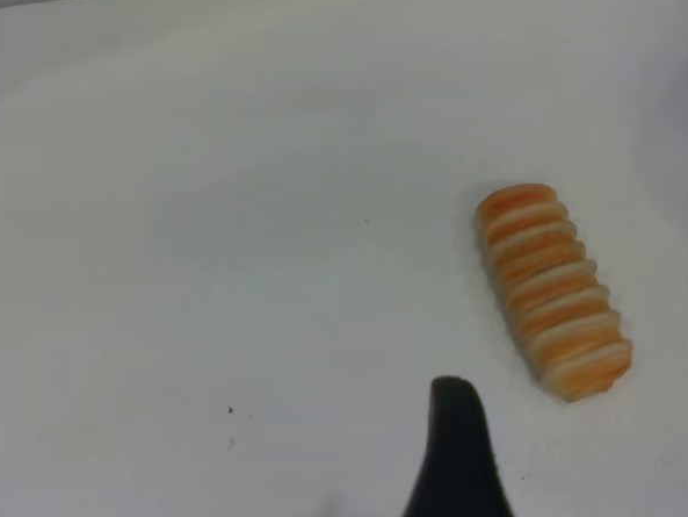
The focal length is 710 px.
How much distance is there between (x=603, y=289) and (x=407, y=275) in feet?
0.428

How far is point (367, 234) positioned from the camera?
0.519 m

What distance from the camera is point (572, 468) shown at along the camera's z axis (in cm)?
44.9

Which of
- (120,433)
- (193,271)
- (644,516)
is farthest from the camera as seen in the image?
(193,271)

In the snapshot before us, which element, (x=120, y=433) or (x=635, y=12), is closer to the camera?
(x=120, y=433)

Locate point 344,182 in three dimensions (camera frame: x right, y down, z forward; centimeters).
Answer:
(0.0, -5.7, 53.6)

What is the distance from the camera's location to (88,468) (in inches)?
18.57

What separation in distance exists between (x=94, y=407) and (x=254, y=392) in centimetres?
10.9

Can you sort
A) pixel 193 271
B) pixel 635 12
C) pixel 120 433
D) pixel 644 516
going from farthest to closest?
1. pixel 635 12
2. pixel 193 271
3. pixel 120 433
4. pixel 644 516

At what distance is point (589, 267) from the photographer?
0.459 metres

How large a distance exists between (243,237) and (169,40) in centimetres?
19.5

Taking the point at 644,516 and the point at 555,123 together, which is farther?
the point at 555,123

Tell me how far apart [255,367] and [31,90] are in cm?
30.6

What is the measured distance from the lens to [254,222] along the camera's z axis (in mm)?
530

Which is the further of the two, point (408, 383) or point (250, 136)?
point (250, 136)

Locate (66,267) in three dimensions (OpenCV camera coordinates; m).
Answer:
(-0.204, 0.007, 0.527)

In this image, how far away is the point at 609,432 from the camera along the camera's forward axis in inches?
17.92

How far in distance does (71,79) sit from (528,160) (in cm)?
37.3

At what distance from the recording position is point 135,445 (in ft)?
1.558

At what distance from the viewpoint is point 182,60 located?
59.0cm

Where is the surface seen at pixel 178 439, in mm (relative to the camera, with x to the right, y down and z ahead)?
(-110, 121, 474)

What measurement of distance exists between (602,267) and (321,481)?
241 millimetres

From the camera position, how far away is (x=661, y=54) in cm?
55.7
